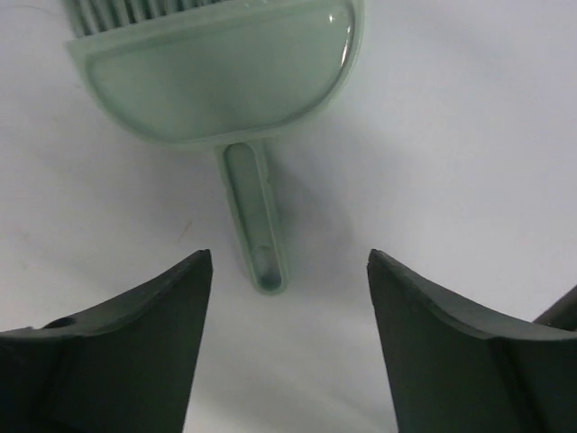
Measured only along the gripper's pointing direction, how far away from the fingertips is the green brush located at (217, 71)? It's 58 mm.
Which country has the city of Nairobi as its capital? Kenya
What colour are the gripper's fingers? Black
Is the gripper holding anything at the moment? No, nothing
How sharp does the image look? Slightly blurry and soft
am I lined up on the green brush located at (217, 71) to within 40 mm no
